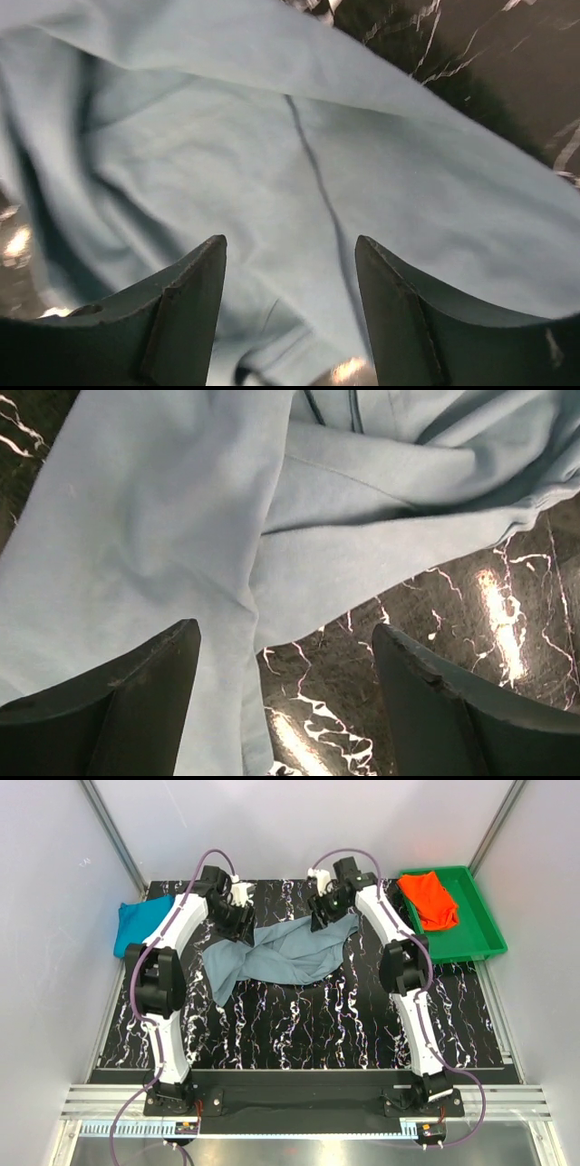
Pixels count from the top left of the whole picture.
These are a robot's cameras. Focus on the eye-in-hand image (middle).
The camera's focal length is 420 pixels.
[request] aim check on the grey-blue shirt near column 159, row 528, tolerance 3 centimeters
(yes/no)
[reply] no
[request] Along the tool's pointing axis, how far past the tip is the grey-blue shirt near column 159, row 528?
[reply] 57 millimeters
